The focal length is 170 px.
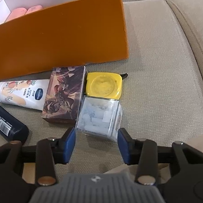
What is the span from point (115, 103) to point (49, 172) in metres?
0.15

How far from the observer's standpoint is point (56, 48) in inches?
9.37

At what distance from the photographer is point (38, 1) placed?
344 mm

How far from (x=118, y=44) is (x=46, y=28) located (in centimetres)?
10.5

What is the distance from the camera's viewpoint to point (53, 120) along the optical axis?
238 mm

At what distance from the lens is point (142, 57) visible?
272 millimetres

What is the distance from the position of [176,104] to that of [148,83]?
0.174 ft

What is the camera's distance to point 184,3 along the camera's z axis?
0.33 metres

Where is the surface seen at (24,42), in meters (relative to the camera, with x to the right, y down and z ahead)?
(-0.114, -0.087, 0.223)

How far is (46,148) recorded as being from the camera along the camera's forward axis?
8.6cm

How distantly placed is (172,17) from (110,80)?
8.42 inches

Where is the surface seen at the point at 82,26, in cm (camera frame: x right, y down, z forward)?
(-2.4, -9.9, 20.6)

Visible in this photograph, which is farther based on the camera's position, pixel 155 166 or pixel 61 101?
pixel 61 101

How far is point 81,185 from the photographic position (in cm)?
5.6

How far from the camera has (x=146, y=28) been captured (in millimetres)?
305

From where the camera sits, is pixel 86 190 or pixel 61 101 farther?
pixel 61 101
